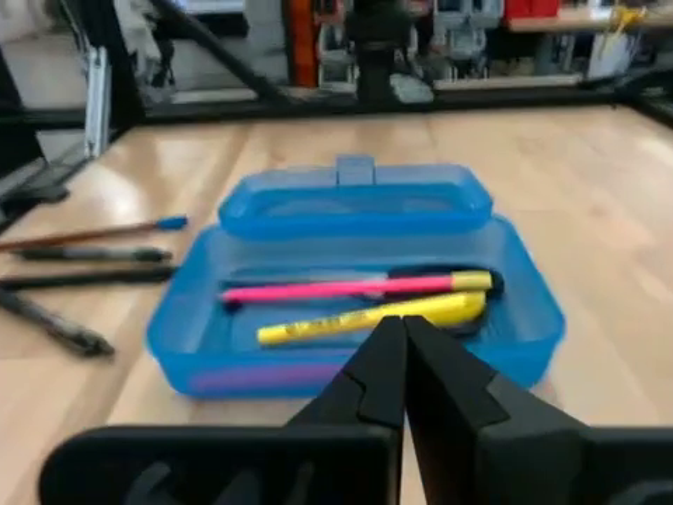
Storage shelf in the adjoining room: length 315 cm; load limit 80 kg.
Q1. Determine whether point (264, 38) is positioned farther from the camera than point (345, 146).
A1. Yep

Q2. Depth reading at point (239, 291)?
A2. About 30.8 centimetres

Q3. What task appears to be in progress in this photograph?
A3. Placing pens in a case

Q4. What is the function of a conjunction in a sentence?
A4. A conjunction connects words, phrases or clauses.

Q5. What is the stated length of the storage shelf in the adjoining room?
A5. 315 cm

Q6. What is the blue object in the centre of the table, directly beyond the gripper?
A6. An open plastic pencil case

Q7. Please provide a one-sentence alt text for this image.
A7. A robot gripper is positioned before an open blue plastic case containing writing implements on a wooden table.

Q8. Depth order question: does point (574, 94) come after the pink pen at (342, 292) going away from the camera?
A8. Yep

